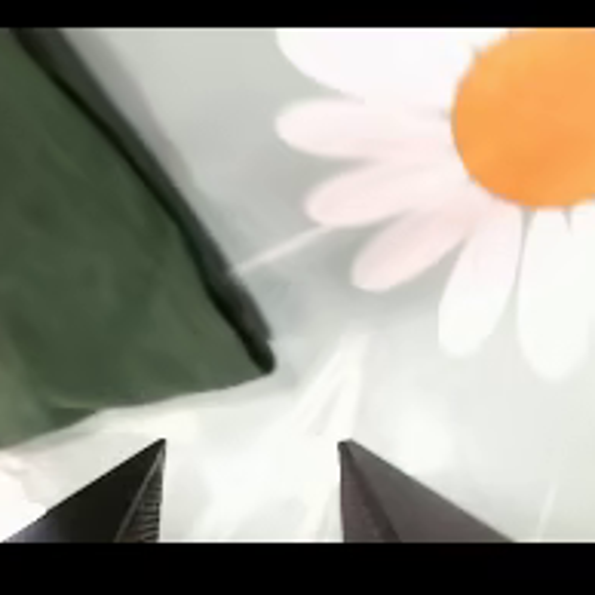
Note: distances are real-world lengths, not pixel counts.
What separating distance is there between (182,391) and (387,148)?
0.116 m

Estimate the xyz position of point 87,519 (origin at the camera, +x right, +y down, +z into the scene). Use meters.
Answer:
(-0.042, 0.044, 0.135)

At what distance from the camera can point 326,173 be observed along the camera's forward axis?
0.185 meters

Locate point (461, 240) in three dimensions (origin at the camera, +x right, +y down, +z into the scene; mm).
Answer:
(41, -14, 179)

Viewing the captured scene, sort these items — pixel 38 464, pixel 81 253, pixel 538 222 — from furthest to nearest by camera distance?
pixel 38 464
pixel 81 253
pixel 538 222

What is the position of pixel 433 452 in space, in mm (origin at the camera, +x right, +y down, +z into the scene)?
(41, 47, 216)

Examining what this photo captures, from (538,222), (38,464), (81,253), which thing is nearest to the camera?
(538,222)

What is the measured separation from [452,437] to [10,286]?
16.2 centimetres

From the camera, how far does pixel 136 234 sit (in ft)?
0.717

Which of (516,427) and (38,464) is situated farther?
(38,464)

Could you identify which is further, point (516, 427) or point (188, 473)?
point (188, 473)

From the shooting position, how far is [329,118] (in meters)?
0.178

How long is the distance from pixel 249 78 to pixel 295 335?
77 millimetres

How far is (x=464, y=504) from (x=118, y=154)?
0.497ft

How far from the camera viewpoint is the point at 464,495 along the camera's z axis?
220 millimetres

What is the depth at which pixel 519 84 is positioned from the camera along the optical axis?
0.156 meters

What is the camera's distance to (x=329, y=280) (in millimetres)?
201

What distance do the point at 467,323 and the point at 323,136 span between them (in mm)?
62

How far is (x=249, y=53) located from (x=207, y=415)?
12.8 centimetres

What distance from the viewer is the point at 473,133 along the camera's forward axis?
165mm

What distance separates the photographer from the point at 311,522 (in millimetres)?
258

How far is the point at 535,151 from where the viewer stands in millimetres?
162

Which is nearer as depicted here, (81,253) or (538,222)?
(538,222)
